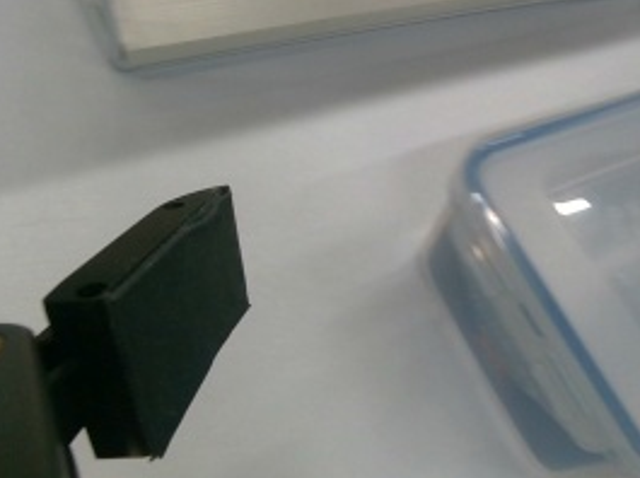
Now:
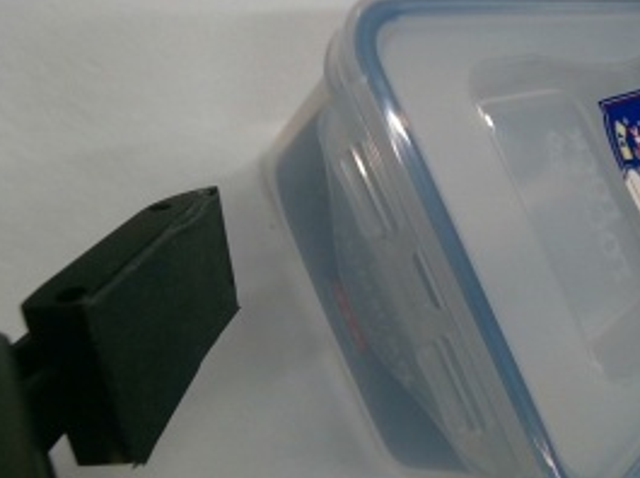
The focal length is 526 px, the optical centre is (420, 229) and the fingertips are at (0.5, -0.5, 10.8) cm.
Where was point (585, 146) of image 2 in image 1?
out of view
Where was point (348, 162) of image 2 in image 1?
[470, 253]
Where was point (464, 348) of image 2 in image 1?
[562, 361]
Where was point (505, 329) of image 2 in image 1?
[589, 345]
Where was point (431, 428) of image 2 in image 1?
[555, 425]
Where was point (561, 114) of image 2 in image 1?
[618, 192]
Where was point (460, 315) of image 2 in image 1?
[554, 338]
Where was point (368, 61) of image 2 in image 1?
[473, 188]
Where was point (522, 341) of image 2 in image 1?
[604, 353]
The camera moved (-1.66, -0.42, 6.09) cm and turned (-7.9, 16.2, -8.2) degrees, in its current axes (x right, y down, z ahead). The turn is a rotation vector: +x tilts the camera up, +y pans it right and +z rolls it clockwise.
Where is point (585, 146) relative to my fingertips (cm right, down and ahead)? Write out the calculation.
Match in image 1: out of view, so can't triangulate
Depth ≈ 13.9 cm
Right of the camera = (x − centre x) × depth ÷ focal length = (585 − 420) × 13.9 ÷ 526 = 4.4 cm
Down from the camera = (y − centre y) × depth ÷ focal length = (146 − 229) × 13.9 ÷ 526 = -2.2 cm
Offset = (right, down, depth) − fingertips = (4.4, -2.2, 13.9) − (0.5, -0.5, 10.8) = (3.9, -1.7, 3.1) cm
Would closing now pinch that exact spot? no
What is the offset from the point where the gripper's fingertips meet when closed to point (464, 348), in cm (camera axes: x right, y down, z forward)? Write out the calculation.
Match in image 1: (562, 361)
Lens distortion: small
With the camera's turn undone = (562, 361) rotated by (7.9, -16.2, 8.2) degrees = (395, 290)
Shift in x = 395 − 464 = -69 px
Pixels from centre = 395 − 420 = -25 px
Depth = (focal length × move right − pixels from centre × move ahead) ÷ shift = (526 × (-1.66) − (-25) × 6.09) ÷ (-69) = (-873.16 − (-152.25)) ÷ (-69) = -720.91 ÷ (-69) = 10.4 cm
Right of the camera = (x − centre x) × depth ÷ focal length = (464 − 420) × 10.4 ÷ 526 = 0.9 cm
Down from the camera = (y − centre y) × depth ÷ focal length = (348 − 229) × 10.4 ÷ 526 = 2.4 cm
Offset = (right, down, depth) − fingertips = (0.9, 2.4, 10.4) − (0.5, -0.5, 10.8) = (0.4, 2.9, -0.4) cm
Would closing now pinch that exact spot? no
